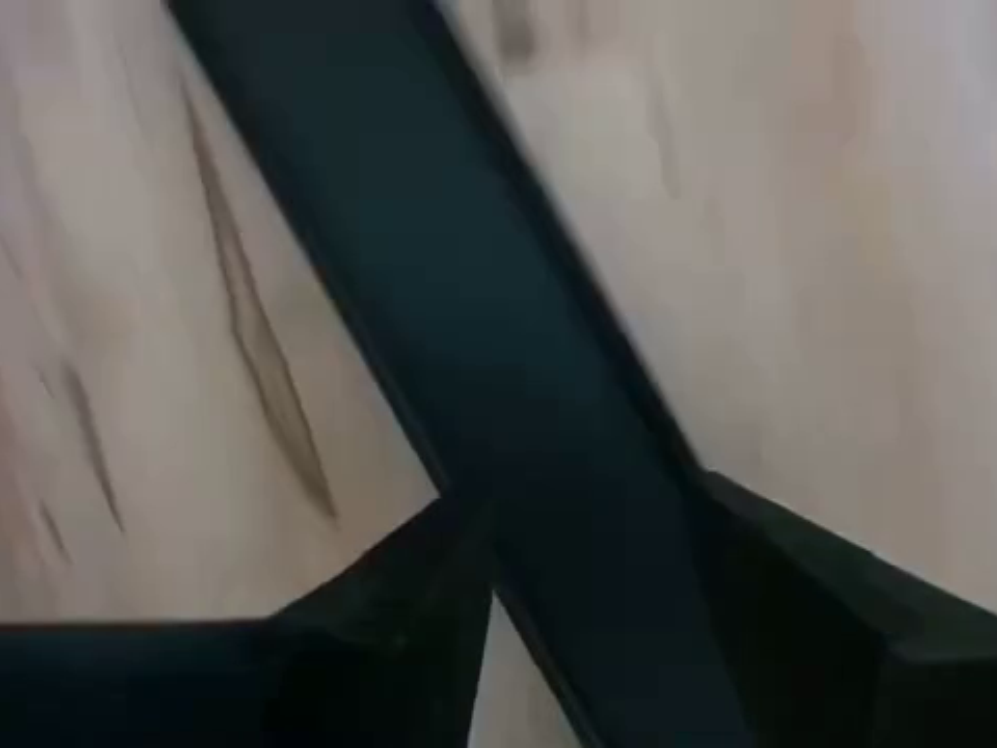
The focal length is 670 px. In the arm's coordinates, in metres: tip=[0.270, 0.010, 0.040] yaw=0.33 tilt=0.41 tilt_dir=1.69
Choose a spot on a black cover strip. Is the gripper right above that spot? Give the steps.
Black cover strip: at (541, 433)
Going straight down, the gripper lands at: (560, 468)
Error right in the picture ≈ -0.005 m
Error up in the picture ≈ 0.008 m
Picture right, in the arm's axes = (cos(yaw), sin(yaw)) = (cos(0.33), sin(0.33)) = (0.946, 0.324)
Picture up, in the arm's axes = (-sin(yaw), cos(yaw)) = (-0.324, 0.946)
Move = error right × picture right + error up × picture up = -0.005 × (0.946, 0.324) + 0.008 × (-0.324, 0.946) = (-0.007, 0.006) m
New position = tip + move = (0.270, 0.010) + (-0.007, 0.006) = (0.263, 0.016) m
Distance to move = √((-0.007)² + 0.006²) = 0.009 m
Lined up (within 0.02 m)? 0.009 < 0.02, so yes
